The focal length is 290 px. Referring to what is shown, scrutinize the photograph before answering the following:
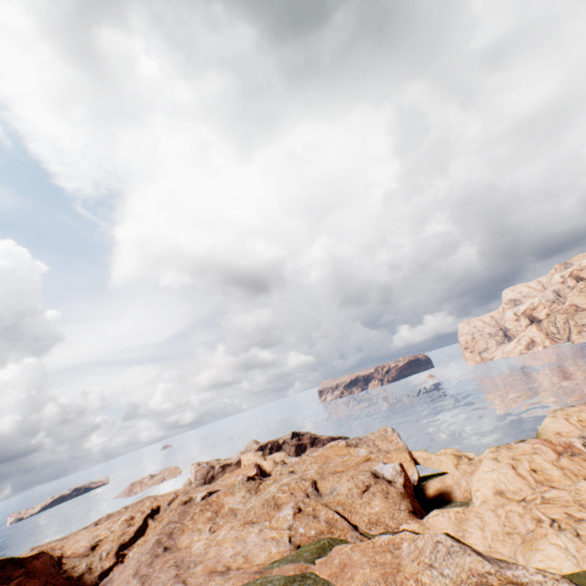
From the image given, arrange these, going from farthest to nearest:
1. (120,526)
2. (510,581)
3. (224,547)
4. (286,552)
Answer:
(120,526), (224,547), (286,552), (510,581)

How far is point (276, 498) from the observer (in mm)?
40125

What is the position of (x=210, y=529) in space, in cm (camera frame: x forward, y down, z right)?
(4219, 3408, -1193)

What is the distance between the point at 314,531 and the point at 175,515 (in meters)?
29.3

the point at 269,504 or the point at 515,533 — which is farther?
the point at 269,504

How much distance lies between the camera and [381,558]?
2038 centimetres

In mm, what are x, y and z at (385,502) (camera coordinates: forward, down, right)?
(34250, 24457, 10864)

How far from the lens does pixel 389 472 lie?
39094 mm

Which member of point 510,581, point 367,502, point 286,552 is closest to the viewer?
point 510,581

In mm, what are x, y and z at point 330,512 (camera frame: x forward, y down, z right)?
(34562, 25868, 4374)

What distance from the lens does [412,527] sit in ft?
82.5

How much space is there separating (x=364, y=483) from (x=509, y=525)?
1981 centimetres

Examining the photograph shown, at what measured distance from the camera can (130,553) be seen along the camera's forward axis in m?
48.3

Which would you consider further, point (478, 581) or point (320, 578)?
point (320, 578)

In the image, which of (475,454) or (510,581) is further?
(475,454)

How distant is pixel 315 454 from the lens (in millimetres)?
62625

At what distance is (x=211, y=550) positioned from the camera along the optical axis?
109 feet

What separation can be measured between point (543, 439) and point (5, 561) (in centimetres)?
6185

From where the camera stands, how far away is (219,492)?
56000mm

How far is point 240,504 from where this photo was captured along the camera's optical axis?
4919cm

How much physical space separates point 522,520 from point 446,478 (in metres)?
25.9

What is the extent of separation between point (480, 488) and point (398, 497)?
401 inches

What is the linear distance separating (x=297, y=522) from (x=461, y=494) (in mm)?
21689
